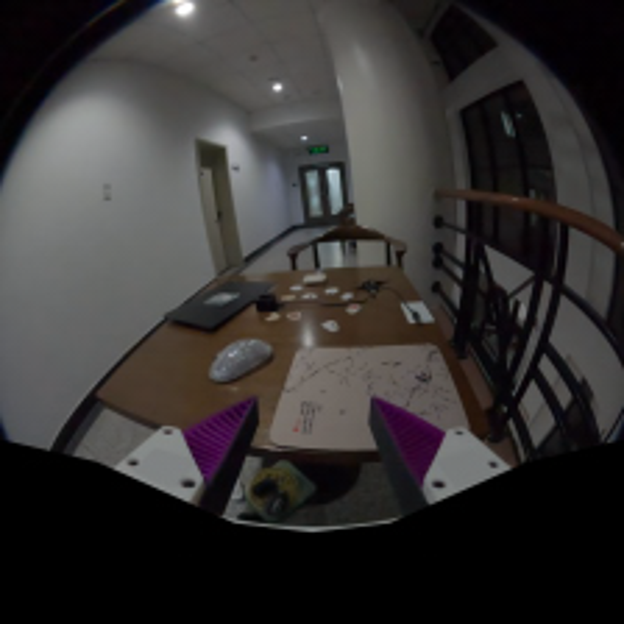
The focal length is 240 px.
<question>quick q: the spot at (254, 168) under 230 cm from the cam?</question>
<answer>no</answer>
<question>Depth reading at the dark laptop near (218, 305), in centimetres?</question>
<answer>66.9 cm</answer>
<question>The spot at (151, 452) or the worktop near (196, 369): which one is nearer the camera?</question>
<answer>the spot at (151, 452)</answer>
